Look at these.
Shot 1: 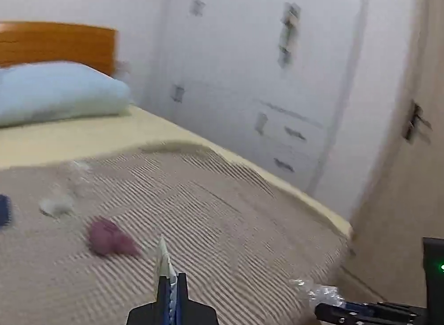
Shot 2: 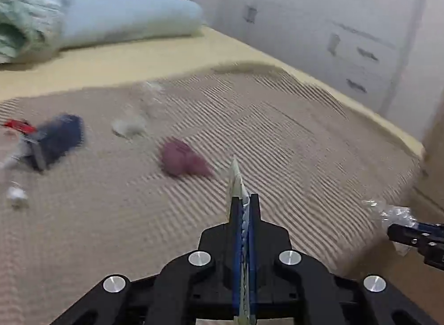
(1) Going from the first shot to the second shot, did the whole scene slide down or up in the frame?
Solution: Up
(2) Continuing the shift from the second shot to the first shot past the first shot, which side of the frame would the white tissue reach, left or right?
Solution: Left
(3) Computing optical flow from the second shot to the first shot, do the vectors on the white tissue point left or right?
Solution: Left
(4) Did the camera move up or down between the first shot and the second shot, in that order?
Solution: Down
